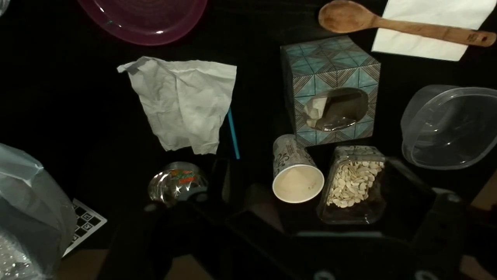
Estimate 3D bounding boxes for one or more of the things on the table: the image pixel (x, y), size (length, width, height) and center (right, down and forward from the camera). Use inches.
- blue patterned tissue box: [310, 69], [4.6, 4.5, 5.2], [4.4, -3.2, 17.1] in

